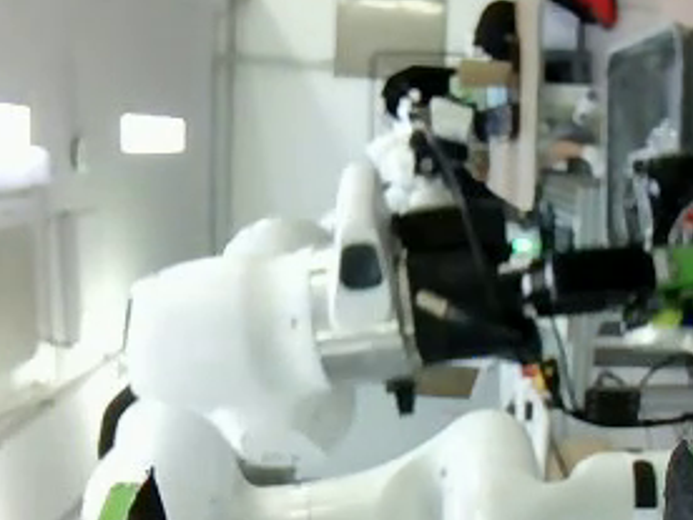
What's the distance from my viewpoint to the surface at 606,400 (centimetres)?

243.0 centimetres from the camera.

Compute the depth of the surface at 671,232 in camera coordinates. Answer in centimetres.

Around 49.7 centimetres.

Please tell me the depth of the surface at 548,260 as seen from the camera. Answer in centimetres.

Depth: 46.9 centimetres.

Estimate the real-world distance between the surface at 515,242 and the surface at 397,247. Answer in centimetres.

Roughly 6.9 centimetres in a straight line.

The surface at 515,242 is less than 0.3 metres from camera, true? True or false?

false

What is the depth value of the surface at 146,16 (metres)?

It's roughly 4.212 metres from the lens.

